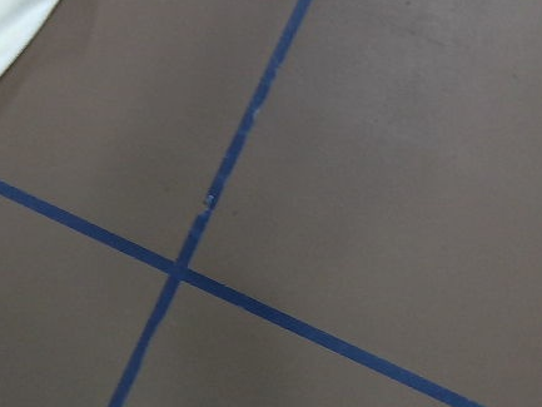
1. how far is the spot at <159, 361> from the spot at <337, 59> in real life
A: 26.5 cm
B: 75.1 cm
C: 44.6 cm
A
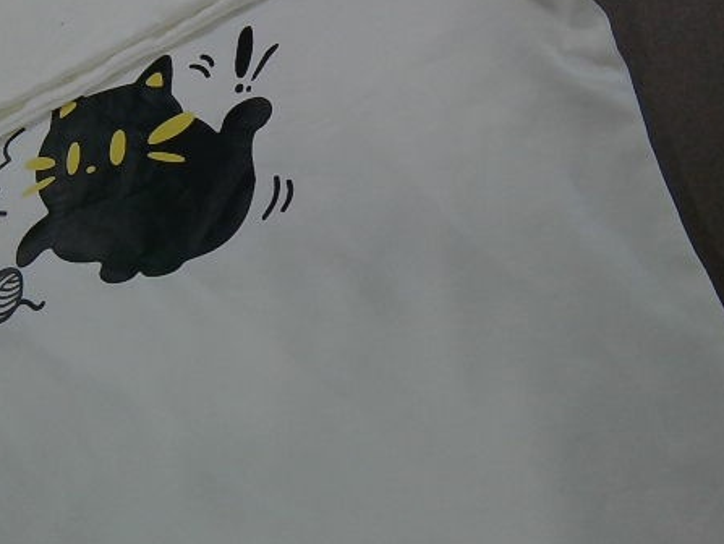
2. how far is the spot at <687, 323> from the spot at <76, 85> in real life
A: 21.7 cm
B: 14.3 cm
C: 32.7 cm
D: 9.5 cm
C
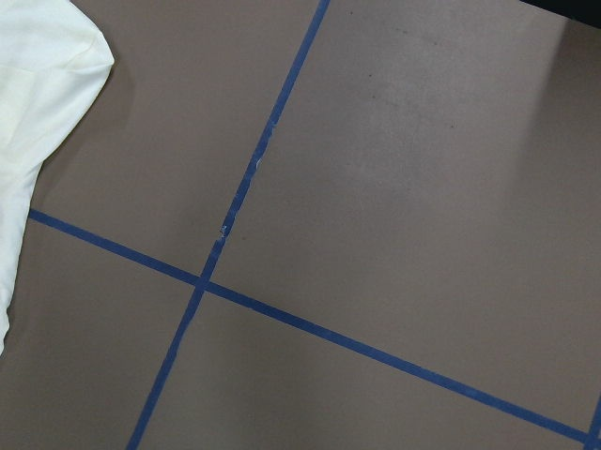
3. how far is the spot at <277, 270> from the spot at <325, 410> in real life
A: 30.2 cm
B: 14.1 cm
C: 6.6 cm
B
